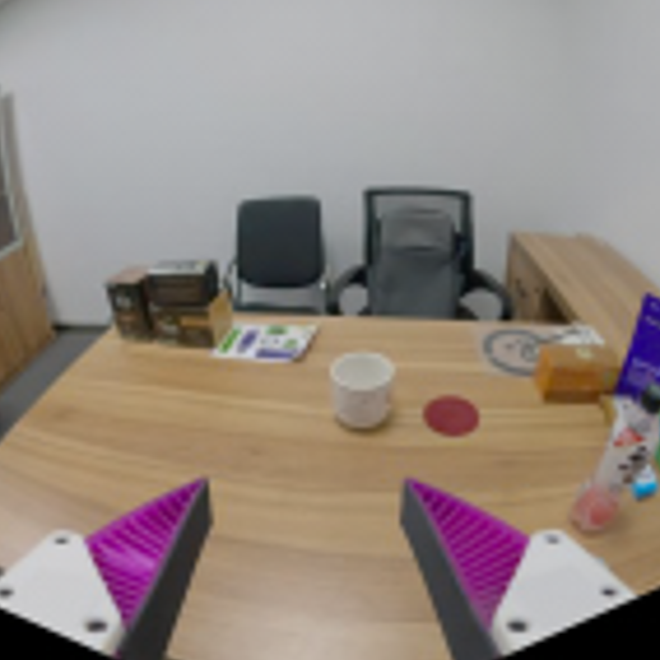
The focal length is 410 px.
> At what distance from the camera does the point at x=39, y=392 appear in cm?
approx. 184.0 cm
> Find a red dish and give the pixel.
x=453, y=411
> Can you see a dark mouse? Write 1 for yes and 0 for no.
0
